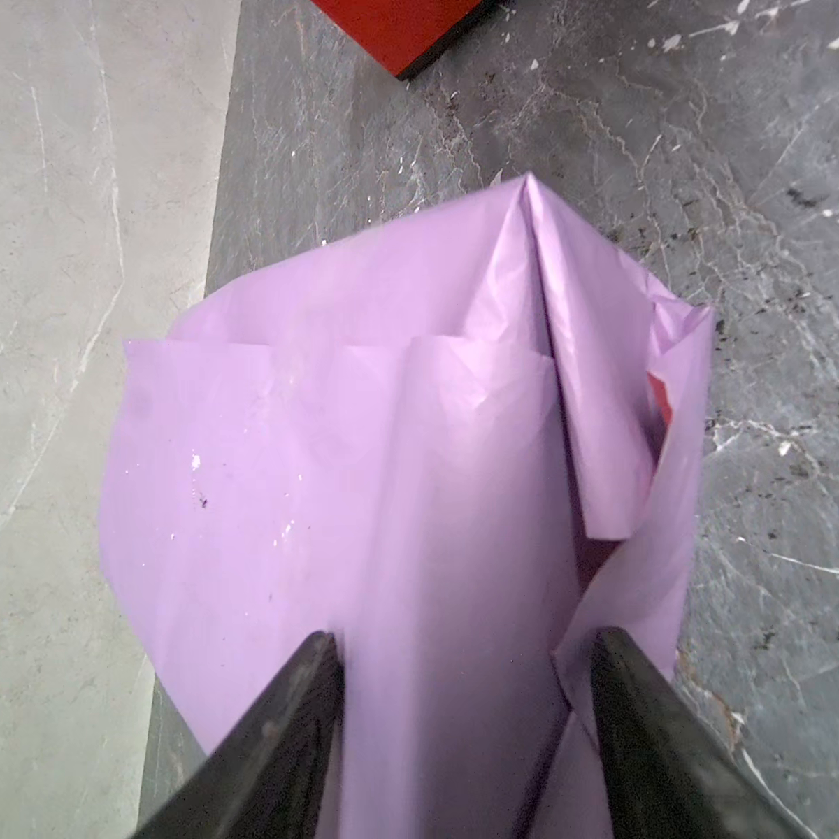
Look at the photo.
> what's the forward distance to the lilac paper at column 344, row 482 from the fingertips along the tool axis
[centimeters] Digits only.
2.5
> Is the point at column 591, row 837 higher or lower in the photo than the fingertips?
lower
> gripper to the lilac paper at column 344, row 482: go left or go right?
left
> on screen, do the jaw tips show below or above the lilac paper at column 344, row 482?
below
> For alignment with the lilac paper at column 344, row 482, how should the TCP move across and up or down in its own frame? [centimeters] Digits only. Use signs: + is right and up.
-2.6, 2.5
